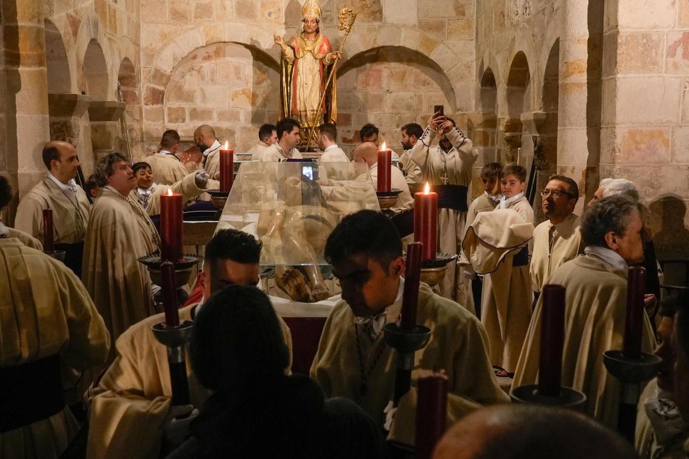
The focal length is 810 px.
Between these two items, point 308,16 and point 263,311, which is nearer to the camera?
point 263,311

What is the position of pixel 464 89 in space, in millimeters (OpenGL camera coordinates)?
(1930, 2262, -13291)

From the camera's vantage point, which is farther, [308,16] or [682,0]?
[308,16]

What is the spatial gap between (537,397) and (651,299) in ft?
8.97

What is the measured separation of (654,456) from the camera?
6.48 feet

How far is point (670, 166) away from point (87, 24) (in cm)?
696

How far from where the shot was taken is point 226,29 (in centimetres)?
1321

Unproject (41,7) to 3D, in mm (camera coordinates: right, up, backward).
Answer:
(-2601, 1908, -6857)

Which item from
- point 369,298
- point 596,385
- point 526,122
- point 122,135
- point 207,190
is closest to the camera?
point 369,298

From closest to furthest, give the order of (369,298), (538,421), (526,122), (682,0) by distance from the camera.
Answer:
(538,421) < (369,298) < (682,0) < (526,122)

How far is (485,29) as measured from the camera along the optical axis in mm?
12466

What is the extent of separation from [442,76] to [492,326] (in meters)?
7.96

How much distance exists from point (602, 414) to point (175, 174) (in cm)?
705

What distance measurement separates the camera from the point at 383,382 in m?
2.65

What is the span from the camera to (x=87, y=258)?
560cm

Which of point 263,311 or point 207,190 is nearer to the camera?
point 263,311

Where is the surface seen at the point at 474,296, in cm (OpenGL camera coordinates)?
(119, -62, -757)

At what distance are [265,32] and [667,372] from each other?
12188 millimetres

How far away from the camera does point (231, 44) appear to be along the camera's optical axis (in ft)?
44.4

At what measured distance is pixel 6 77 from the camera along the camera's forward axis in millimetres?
6564

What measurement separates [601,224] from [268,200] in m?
1.95

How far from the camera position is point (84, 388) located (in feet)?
16.7

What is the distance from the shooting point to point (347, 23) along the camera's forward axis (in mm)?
12750
